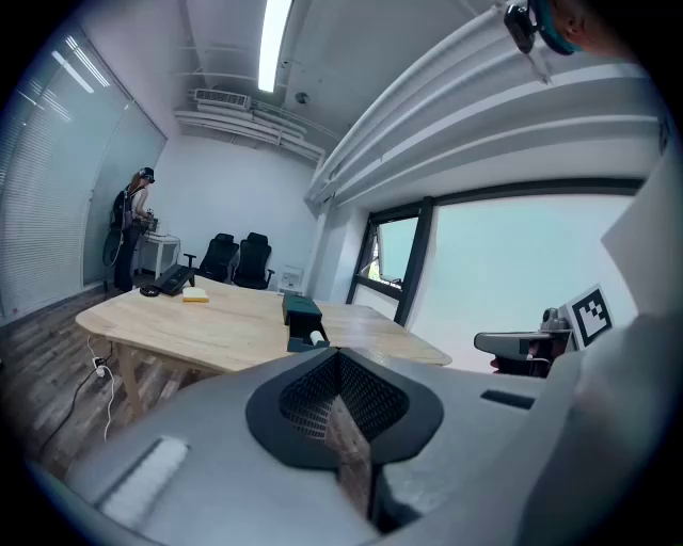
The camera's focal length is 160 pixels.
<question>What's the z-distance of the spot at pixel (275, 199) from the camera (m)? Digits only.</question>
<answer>2.60</answer>
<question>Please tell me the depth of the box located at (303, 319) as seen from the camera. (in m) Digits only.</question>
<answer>0.67</answer>
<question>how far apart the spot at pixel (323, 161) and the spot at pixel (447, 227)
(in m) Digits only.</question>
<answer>2.24</answer>
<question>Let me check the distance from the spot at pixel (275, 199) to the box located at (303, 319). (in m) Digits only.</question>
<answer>2.62</answer>
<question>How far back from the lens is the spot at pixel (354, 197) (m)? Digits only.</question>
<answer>2.08</answer>
